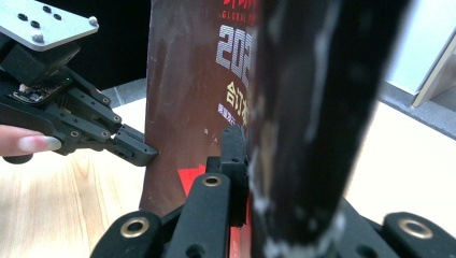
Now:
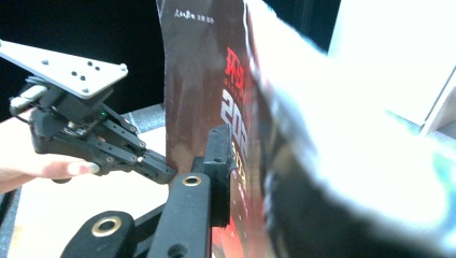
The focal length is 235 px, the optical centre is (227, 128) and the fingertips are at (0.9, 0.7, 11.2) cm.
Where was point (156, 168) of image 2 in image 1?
[133, 147]
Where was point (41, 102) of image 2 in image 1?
out of view
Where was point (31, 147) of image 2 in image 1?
out of view
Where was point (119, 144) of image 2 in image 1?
[89, 117]
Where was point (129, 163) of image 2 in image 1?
[99, 140]
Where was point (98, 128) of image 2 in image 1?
[61, 97]
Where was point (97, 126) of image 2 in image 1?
[60, 94]
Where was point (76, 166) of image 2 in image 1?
[31, 140]
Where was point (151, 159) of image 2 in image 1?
[127, 136]
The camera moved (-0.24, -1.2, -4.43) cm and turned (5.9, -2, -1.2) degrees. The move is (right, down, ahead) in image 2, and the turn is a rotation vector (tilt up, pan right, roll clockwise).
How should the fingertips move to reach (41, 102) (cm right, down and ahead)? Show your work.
Same point in image 1: out of view, so can't triangulate
Estimated depth ≈ 19.4 cm
Right of the camera ≈ -15.6 cm
Down from the camera ≈ -2.2 cm
Offset = (right, down, depth) - fingertips = (-15.6, -2.2, 19.4) - (0.9, 0.7, 11.2) = (-16.5, -2.9, 8.2) cm
Between the fingers? no
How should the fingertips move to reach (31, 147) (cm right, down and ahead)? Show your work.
Same point in image 1: out of view, so can't triangulate
Estimated depth ≈ 21.1 cm
Right of the camera ≈ -17.8 cm
Down from the camera ≈ 1.7 cm
Offset = (right, down, depth) - fingertips = (-17.8, 1.7, 21.1) - (0.9, 0.7, 11.2) = (-18.7, 1.0, 9.9) cm
Between the fingers? no
